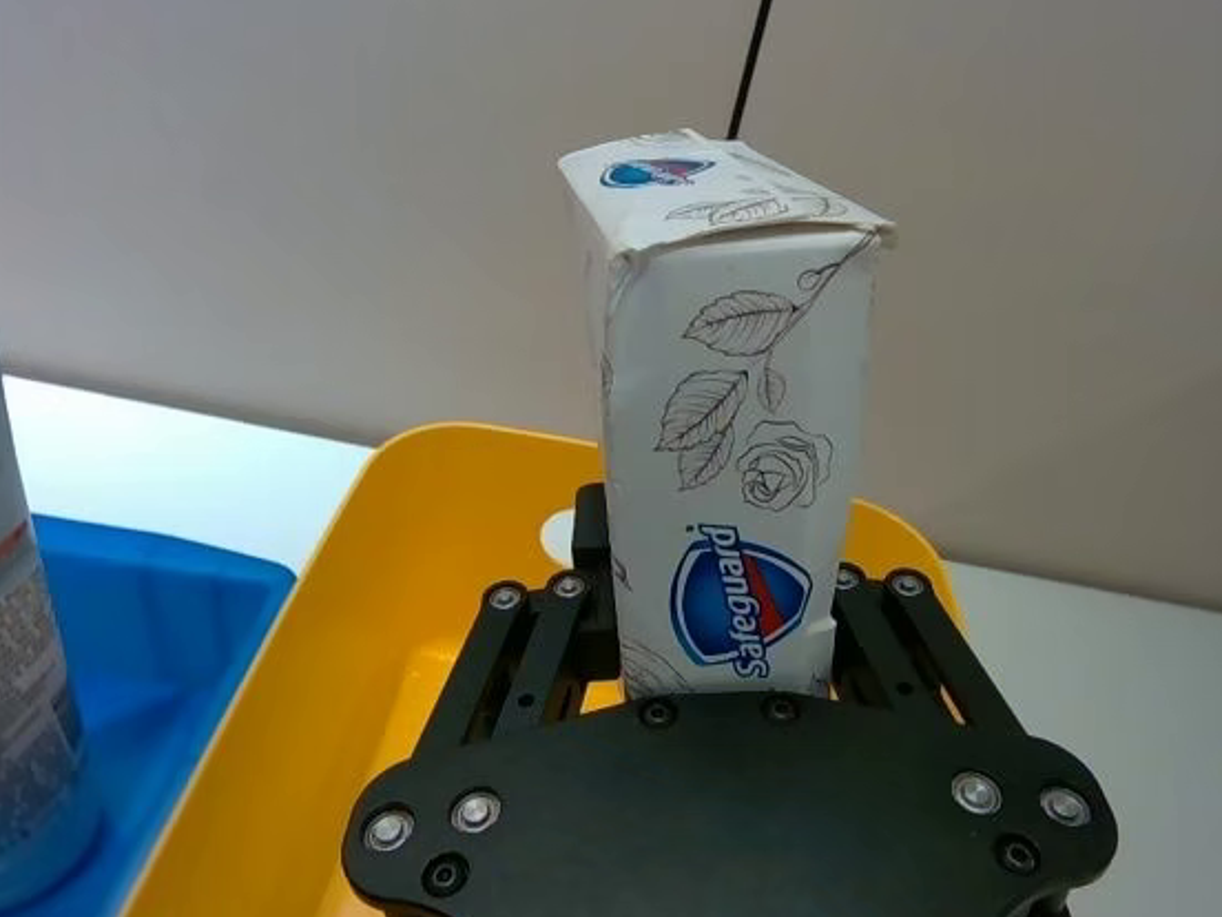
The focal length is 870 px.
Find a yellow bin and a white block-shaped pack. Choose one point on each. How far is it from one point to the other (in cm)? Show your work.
Yellow bin: pixel (317, 672), depth: about 25.2 cm
White block-shaped pack: pixel (729, 271), depth: about 10.0 cm
Difference in the image plane: about 14.3 cm
Depth difference = 25.2 - 10.0 = 15.2 cm
Distance = sqrt(difference in the image plane^2 + depth difference^2) = sqrt(14.3^2 + 15.2^2) = 20.9 cm
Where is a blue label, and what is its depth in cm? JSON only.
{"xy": [740, 592], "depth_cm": 12.2}
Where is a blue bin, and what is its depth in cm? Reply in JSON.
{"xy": [164, 616], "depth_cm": 29.8}
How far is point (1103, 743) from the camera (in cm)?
38.0
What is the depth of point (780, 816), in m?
0.105
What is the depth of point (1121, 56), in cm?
32.0
